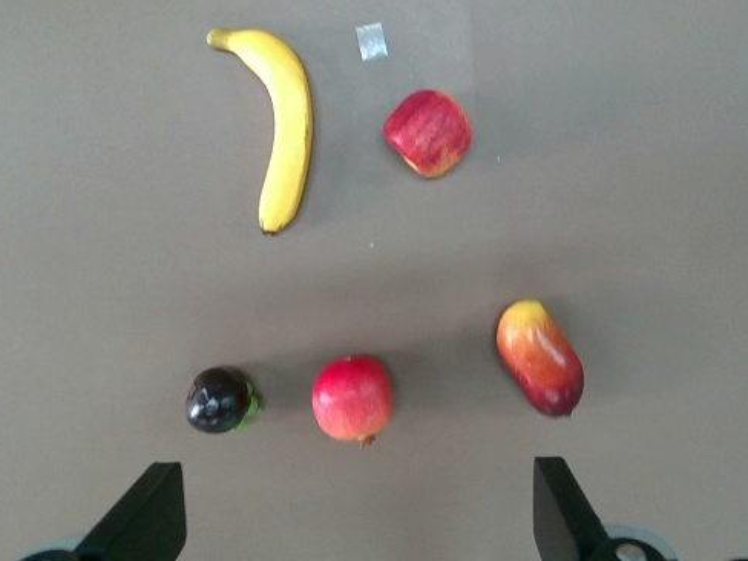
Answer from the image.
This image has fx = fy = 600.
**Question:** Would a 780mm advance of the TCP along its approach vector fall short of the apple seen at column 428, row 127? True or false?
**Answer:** False.

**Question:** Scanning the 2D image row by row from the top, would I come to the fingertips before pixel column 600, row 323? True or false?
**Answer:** False.

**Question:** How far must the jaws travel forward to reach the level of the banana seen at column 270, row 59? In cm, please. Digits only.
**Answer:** 38

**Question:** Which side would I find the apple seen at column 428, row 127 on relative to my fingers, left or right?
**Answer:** right

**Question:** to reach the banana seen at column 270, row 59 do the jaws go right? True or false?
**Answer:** False.

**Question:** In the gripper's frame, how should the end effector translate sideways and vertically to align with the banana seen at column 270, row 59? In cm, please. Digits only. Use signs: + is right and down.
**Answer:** -10, -20

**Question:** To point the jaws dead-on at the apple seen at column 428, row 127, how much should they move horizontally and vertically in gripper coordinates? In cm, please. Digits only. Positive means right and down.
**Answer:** 3, -13

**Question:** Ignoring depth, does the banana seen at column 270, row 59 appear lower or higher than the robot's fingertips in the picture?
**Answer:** Higher.

